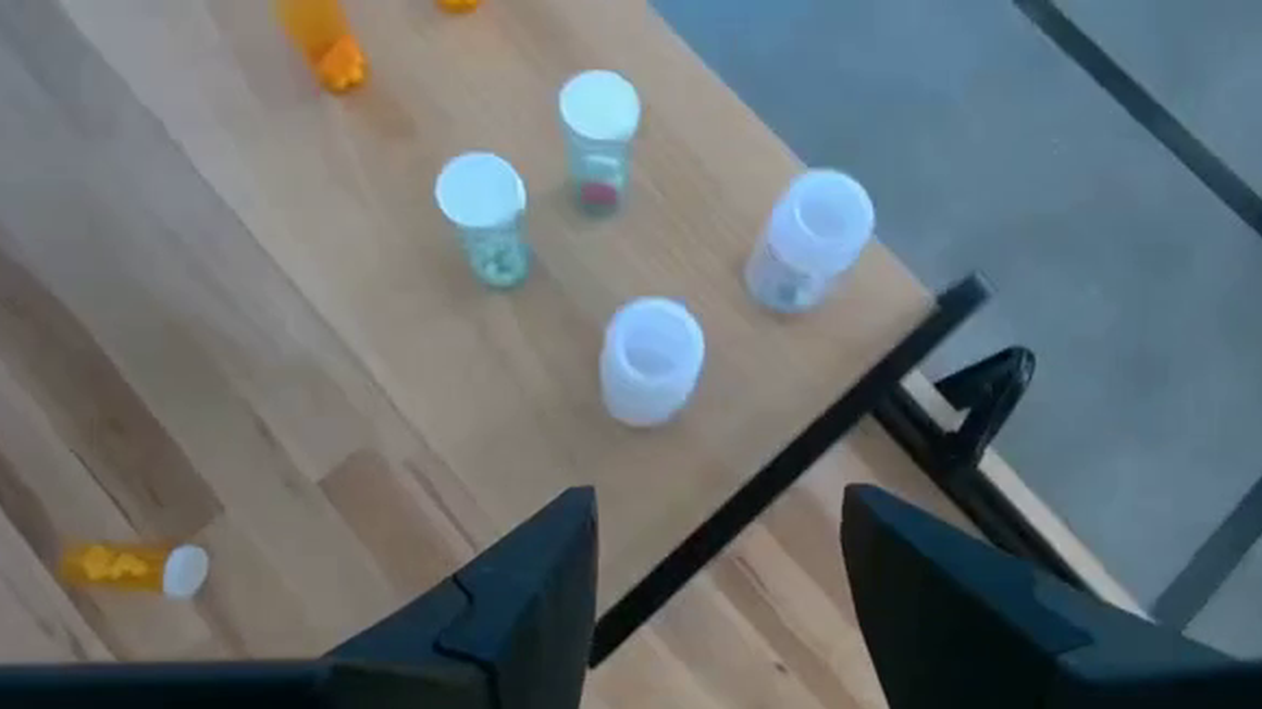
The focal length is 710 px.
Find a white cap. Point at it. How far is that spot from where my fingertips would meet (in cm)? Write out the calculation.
Where the fingertips would meet: at (731, 510), depth ≈ 10.9 cm
White cap: at (599, 105), depth ≈ 23.4 cm
Forward = object depth - fingertip depth = 23.4 - 10.9 = 12.5 cm
Right of the fingertips ≈ -3.2 cm
Down from the fingertips ≈ -11.4 cm
Distance = sqrt(forward^2 + right^2 + down^2) = sqrt(12.5^2 + (-3.2)^2 + (-11.4)^2) = 17.2 cm
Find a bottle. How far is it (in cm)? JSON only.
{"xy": [325, 53], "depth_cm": 27.4}
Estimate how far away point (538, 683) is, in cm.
7.2
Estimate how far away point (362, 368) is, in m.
0.269
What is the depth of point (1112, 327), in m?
1.386
